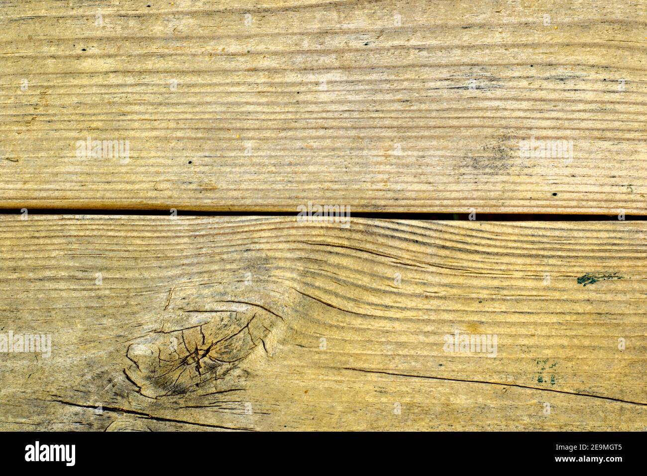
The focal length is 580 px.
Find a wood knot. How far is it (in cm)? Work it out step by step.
Pixel: (200, 349)
Endpoints: (128, 379), (280, 318)
Size in pixels = sqrt((280 - 128)^2 + (379 - 318)^2) = 164 px
True size ≈ 5.3 cm
Depth = focal length * true size / size in pixels = 580 * 5.3 / 164 = 18.7 cm
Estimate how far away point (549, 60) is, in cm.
18.8
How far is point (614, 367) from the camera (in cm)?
18.7
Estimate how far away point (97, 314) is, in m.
0.19
